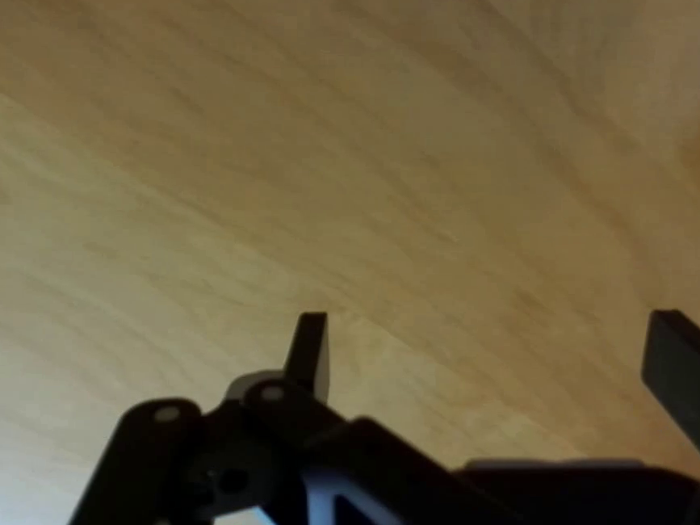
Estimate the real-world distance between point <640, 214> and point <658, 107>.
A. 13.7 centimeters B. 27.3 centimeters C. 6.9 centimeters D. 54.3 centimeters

C. 6.9 centimeters

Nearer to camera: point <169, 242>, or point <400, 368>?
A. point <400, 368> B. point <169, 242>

B. point <169, 242>

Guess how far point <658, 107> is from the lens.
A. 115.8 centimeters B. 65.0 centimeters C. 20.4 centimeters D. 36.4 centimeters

D. 36.4 centimeters

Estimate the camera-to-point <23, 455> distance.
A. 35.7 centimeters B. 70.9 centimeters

A. 35.7 centimeters

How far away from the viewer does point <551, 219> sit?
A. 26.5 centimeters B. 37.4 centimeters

B. 37.4 centimeters

